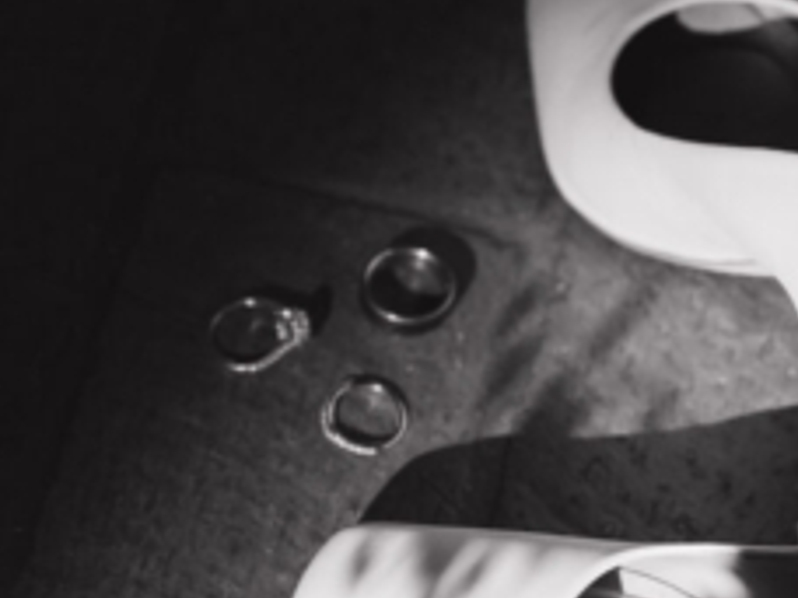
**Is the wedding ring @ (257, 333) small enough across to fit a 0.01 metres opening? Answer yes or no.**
No

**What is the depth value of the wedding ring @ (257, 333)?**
0.607 metres

